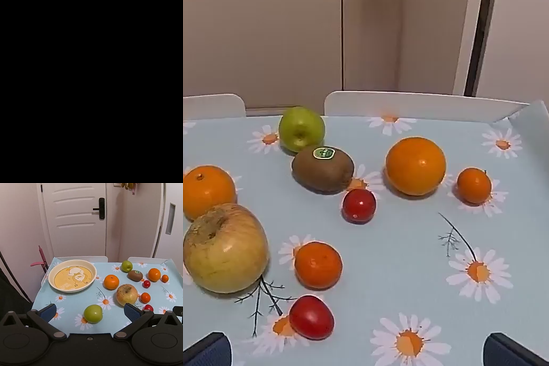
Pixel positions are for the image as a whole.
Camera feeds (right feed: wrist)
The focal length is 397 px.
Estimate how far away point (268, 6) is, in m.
1.121
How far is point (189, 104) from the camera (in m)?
0.469
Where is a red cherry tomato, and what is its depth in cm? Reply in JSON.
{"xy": [311, 317], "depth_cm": 29.1}
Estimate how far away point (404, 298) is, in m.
0.329
